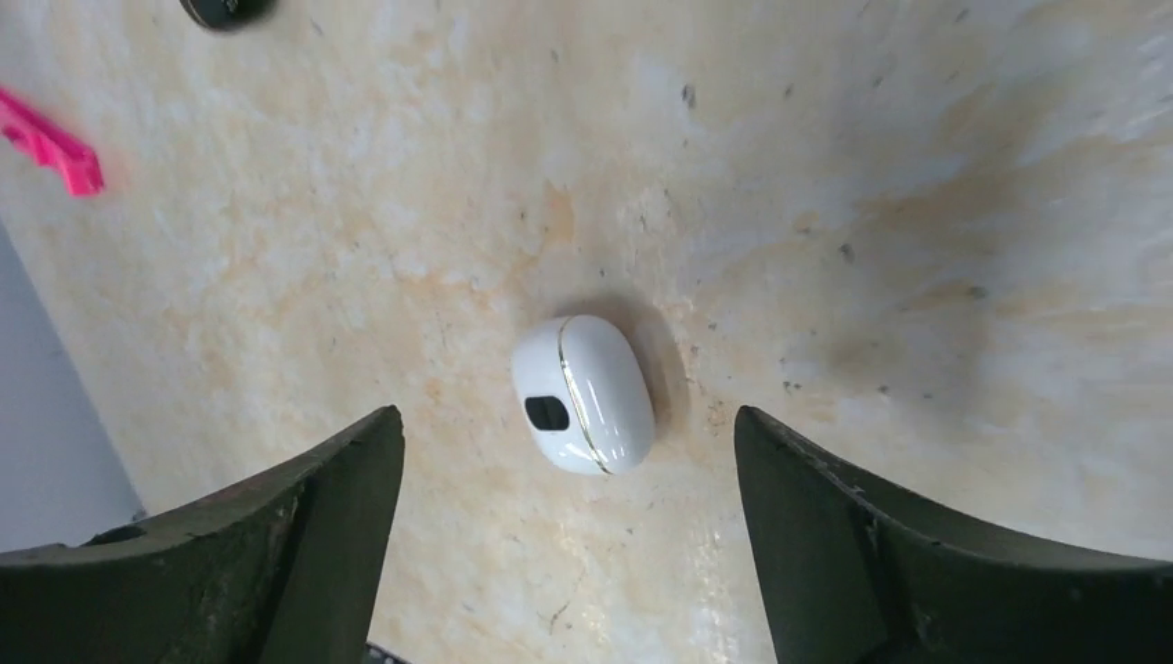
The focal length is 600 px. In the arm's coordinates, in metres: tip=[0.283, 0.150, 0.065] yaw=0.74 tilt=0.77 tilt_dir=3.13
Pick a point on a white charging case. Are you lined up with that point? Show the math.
White charging case: at (580, 386)
Going straight down, the gripper lands at: (666, 353)
Offset right in the image ≈ -0.017 m
Offset up in the image ≈ -0.008 m
Image right, in the arm's axes = (cos(yaw), sin(yaw)) = (cos(0.74), sin(0.74)) = (0.738, 0.674)
Image up, in the arm's axes = (-sin(yaw), cos(yaw)) = (-0.674, 0.738)
Move = offset right × image right + offset up × image up = -0.017 × (0.738, 0.674) + (-0.008) × (-0.674, 0.738) = (-0.007, -0.017) m
New position = tip + move = (0.283, 0.150) + (-0.007, -0.017) = (0.276, 0.133) m
Distance to move = √((-0.007)² + (-0.017)²) = 0.018 m
Lined up (within 0.02 m)? 0.018 < 0.02, so yes
